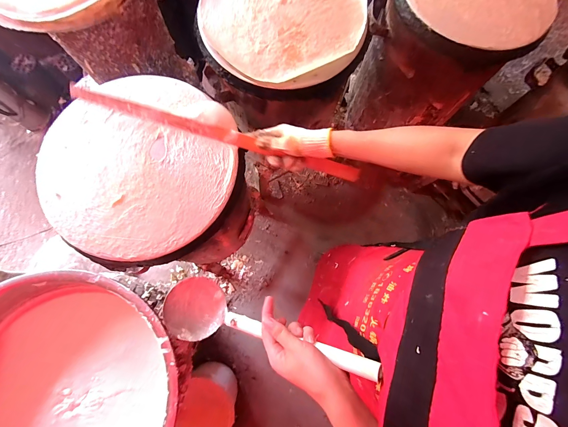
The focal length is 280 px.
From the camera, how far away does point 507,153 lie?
11.26 inches

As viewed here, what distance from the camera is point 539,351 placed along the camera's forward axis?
181 millimetres

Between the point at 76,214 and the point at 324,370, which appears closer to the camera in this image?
the point at 324,370

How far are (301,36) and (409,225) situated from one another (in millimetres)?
1117

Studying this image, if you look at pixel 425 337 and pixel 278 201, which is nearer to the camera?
pixel 425 337

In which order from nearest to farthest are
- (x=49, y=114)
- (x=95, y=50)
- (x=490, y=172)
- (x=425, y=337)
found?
(x=425, y=337) < (x=490, y=172) < (x=95, y=50) < (x=49, y=114)

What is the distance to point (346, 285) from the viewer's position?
0.599 metres

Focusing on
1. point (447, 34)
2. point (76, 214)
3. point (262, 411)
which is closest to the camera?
point (76, 214)

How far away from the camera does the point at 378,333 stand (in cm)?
37.9

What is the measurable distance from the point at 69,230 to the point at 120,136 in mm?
202

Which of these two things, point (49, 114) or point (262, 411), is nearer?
point (262, 411)

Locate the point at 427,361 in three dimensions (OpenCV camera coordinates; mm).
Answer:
(123, 127, 237)

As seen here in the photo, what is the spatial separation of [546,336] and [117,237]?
1.909 feet

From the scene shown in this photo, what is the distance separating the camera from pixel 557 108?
0.697 metres

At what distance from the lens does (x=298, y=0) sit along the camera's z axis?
2.068 feet

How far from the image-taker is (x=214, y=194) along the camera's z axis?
0.526 m

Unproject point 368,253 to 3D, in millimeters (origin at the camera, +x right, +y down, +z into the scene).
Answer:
(195, 93, 637)

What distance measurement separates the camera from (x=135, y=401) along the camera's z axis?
0.635 metres

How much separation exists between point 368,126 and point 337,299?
72.8 centimetres

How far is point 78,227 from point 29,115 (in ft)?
4.468

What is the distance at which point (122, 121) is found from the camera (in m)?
0.550

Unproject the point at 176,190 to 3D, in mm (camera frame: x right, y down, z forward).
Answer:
(-204, -45, 524)

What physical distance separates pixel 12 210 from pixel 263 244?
1.252 meters
